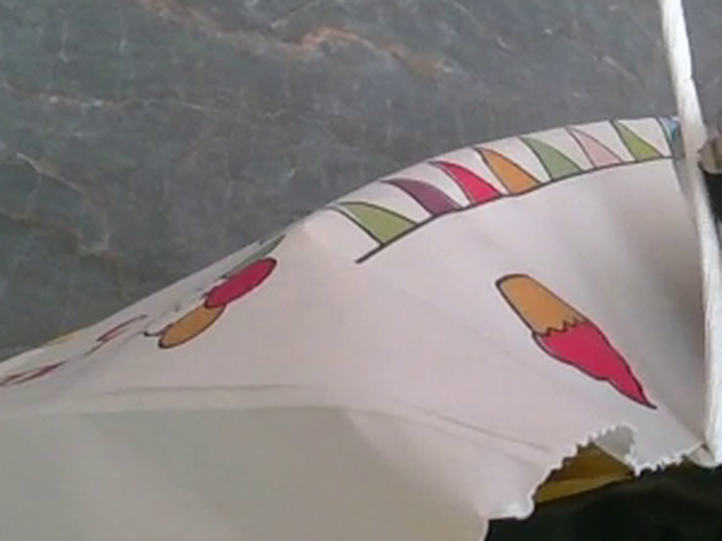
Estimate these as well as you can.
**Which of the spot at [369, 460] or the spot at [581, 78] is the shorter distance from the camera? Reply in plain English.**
Going with the spot at [369, 460].

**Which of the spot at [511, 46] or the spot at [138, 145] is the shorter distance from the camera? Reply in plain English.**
Going with the spot at [138, 145].

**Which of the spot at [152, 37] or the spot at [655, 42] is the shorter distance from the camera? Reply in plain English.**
Going with the spot at [152, 37].

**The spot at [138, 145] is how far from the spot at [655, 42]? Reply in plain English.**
That's roughly 37.8 cm.

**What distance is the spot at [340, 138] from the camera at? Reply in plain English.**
Roughly 42.5 cm.

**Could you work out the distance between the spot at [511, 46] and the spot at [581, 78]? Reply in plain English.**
Roughly 5.9 cm.

